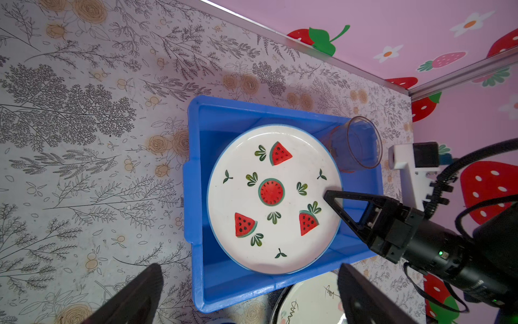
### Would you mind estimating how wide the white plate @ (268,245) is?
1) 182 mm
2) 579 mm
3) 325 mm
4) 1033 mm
1) 182 mm

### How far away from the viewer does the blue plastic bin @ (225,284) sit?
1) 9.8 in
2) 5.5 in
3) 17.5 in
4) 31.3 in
1) 9.8 in

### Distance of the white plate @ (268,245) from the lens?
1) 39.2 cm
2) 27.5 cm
2) 27.5 cm

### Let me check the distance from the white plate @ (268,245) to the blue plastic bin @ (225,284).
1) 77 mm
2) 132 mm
1) 77 mm

